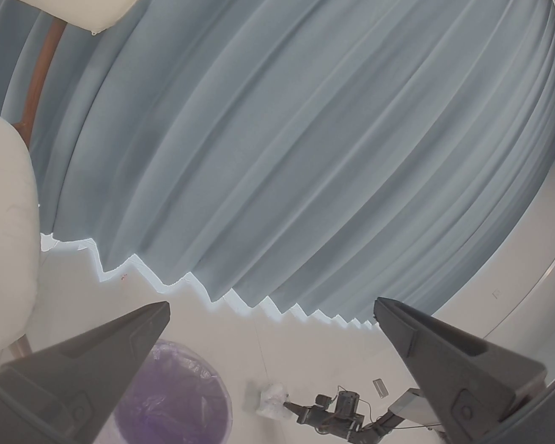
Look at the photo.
For my depth test, please say which of point (163, 82) and point (382, 62) is the farther object.
=> point (382, 62)
From point (318, 381), how far is point (146, 243)? In cm, please. A rough figure will do. Just the number.
=> 90
Next: point (441, 238) or point (318, 381), which is closer to the camera?
=> point (318, 381)
What depth would a depth sensor at the camera report for point (405, 272)? In cm, please. A rough figure will do. Just the number.
=> 119
is point (440, 310) more distant from the lens than point (146, 243)
=> yes
Can you estimate how far point (163, 82) is from point (405, 272)? In cm, please. A rough figure will do. Just the number.
=> 144
